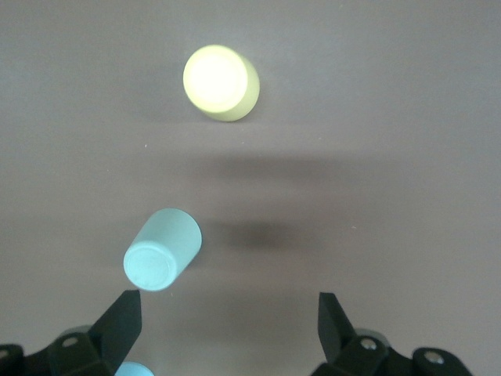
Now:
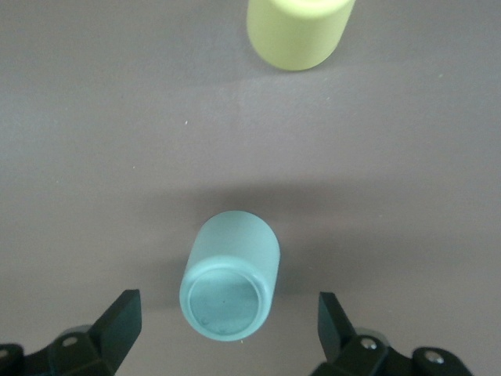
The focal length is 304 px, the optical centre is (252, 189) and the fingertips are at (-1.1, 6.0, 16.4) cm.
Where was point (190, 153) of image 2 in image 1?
[147, 166]
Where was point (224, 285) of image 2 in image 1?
[149, 258]
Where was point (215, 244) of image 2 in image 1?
[150, 232]
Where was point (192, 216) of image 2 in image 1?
[145, 208]
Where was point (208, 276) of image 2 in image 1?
[140, 252]
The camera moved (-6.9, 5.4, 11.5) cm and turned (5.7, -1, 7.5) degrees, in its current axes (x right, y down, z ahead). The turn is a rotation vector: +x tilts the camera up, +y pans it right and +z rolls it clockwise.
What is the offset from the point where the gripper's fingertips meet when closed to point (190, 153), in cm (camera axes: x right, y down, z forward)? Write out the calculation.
Same point in image 1: (147, 166)
Lens distortion: small
With the camera's turn undone = (147, 166) rotated by (-5.7, 1, -7.5) degrees = (153, 210)
Disparity in y = 210 - 153 = 57 px
Pixels from centre = 210 - 189 = 21 px
Depth = (focal length · move down - pixels from centre · move ahead) / disparity = (304 · 5.4 - 21 · 11.5) / 57 = (1641.6 - 241.5) / 57 = 1400.1 / 57 = 24.6 cm
Right of the camera = (x - centre x) · depth / focal length = (190 - 252) · 24.6 / 304 = -5.0 cm
Down from the camera = (y - centre y) · depth / focal length = (153 - 189) · 24.6 / 304 = -2.9 cm
Offset = (right, down, depth) - fingertips = (-5.0, -2.9, 24.6) - (-1.1, 6.0, 16.4) = (-3.9, -8.9, 8.2) cm
Between the fingers? no
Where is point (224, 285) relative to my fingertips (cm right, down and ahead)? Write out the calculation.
Same point in image 1: (149, 258)
Lens distortion: small
With the camera's turn undone = (149, 258) rotated by (-5.7, 1, -7.5) degrees = (164, 303)
Disparity in x = 164 - 224 = -60 px
Pixels from centre = 164 - 252 = -88 px
Depth = (focal length · move right - pixels from centre · move ahead) / disparity = (304 · (-6.9) - (-88) · 11.5) / (-60) = (-2097.6 - (-1012)) / (-60) = -1085.6 / (-60) = 18.1 cm
Right of the camera = (x - centre x) · depth / focal length = (224 - 252) · 18.1 / 304 = -1.7 cm
Down from the camera = (y - centre y) · depth / focal length = (285 - 189) · 18.1 / 304 = 5.7 cm
Offset = (right, down, depth) - fingertips = (-1.7, 5.7, 18.1) - (-1.1, 6.0, 16.4) = (-0.6, -0.3, 1.7) cm
Between the fingers? no
